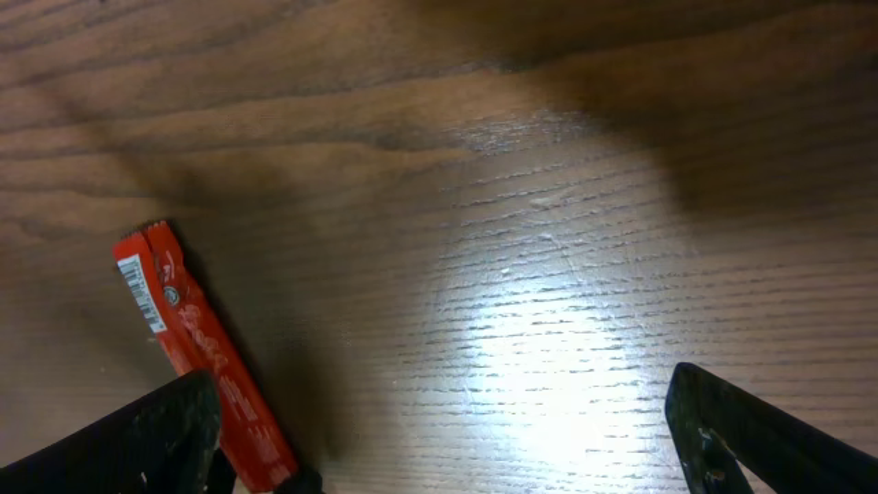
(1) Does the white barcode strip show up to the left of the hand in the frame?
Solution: yes
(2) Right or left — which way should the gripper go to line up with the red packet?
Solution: left
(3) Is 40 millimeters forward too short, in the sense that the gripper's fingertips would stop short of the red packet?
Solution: yes
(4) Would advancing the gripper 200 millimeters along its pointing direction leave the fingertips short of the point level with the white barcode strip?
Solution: no
